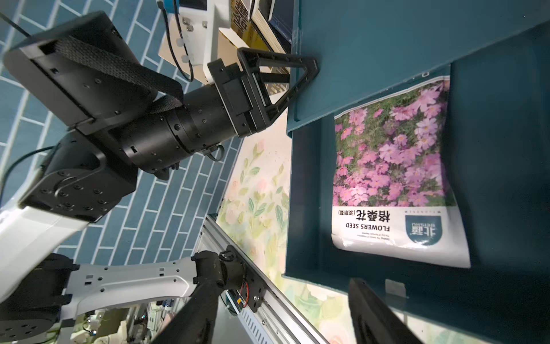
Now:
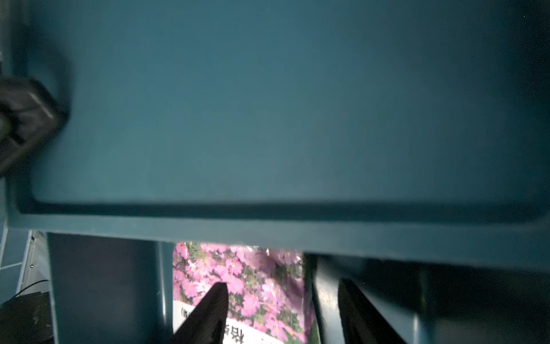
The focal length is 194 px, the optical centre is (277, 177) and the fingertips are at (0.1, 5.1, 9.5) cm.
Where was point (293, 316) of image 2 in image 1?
[432, 180]
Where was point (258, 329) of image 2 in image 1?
[402, 205]
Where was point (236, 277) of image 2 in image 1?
[384, 175]
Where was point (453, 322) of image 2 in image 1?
out of view
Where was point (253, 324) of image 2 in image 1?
[398, 203]
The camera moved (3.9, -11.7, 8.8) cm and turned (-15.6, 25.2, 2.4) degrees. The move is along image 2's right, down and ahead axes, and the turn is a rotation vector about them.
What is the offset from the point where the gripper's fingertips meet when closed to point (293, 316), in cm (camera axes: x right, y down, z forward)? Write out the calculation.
Same point in image 1: (432, 180)
Lens distortion: small
Without the rotation = (432, 180) rotated by (15.6, -25.2, -2.4) degrees = (325, 126)
Shift in y = 126 − 316 = -190 px
Pixels from centre = 126 − 177 = -51 px
Depth = (focal length × move down − pixels from centre × move ahead) ÷ shift = (194 × (-11.7) − (-51) × 8.8) ÷ (-190) = (-2269.8 − (-448.8)) ÷ (-190) = -1821 ÷ (-190) = 9.6 cm
Right of the camera ≈ 0.8 cm
Down from the camera ≈ 6.4 cm
Offset = (right, down, depth) − fingertips = (0.8, 6.4, 9.6) − (0.1, 5.1, 9.5) = (0.7, 1.3, 0.1) cm
Between the fingers? maybe
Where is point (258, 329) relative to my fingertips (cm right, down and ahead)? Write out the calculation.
Same point in image 1: (402, 205)
Lens distortion: small
Without the rotation = (402, 205) rotated by (15.6, -25.2, -2.4) degrees = (302, 148)
Shift in y = 148 − 329 = -181 px
Pixels from centre = 148 − 177 = -29 px
Depth = (focal length × move down − pixels from centre × move ahead) ÷ shift = (194 × (-11.7) − (-29) × 8.8) ÷ (-181) = (-2269.8 − (-255.2)) ÷ (-181) = -2014.6 ÷ (-181) = 11.1 cm
Right of the camera ≈ -1.1 cm
Down from the camera ≈ 8.1 cm
Offset = (right, down, depth) − fingertips = (-1.1, 8.1, 11.1) − (0.1, 5.1, 9.5) = (-1.2, 3.0, 1.6) cm
Between the fingers? no
